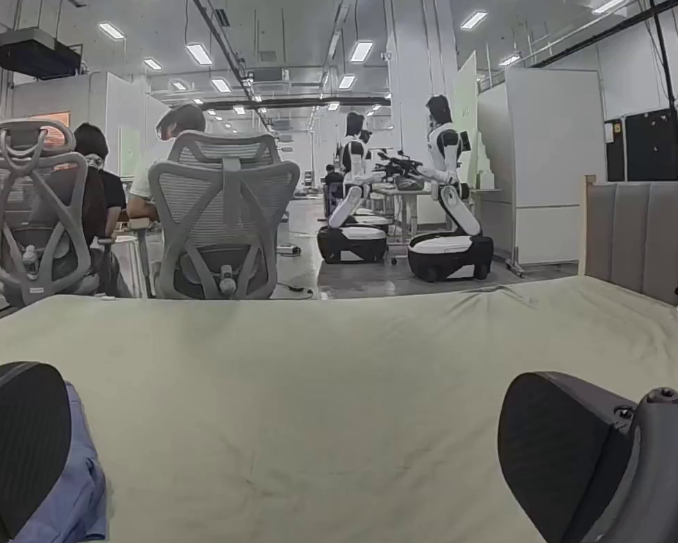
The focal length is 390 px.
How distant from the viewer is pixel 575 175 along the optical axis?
3107 mm

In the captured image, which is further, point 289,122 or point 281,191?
point 289,122

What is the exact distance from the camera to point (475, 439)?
56.6 cm

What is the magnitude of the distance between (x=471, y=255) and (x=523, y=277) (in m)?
0.54

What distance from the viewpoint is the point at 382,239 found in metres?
3.99

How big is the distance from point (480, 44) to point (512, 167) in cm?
462.8

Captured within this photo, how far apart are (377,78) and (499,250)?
4.80m

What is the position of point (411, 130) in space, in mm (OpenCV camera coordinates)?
(1157, -2120, 5787)

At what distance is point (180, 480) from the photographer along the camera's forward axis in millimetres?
465

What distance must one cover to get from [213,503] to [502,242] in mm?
3590

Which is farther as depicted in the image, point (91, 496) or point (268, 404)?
point (268, 404)

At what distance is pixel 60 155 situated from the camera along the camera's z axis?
3.988ft

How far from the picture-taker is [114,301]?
1187mm

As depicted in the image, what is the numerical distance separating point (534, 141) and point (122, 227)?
3198 millimetres

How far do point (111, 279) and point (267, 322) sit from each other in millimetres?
1066

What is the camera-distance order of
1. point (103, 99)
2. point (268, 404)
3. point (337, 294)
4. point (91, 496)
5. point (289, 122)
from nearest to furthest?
point (91, 496), point (268, 404), point (337, 294), point (103, 99), point (289, 122)

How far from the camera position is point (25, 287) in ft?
4.23

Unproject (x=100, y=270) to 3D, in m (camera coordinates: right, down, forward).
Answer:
(-1.097, 0.038, 1.620)

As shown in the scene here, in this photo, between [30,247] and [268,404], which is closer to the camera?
[268,404]

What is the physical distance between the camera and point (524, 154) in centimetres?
310.2

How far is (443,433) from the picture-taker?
1.932 feet

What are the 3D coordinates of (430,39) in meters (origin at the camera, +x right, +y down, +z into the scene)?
(1.591, -3.609, 5.504)

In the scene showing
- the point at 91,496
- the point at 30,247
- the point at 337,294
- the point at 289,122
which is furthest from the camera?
the point at 289,122
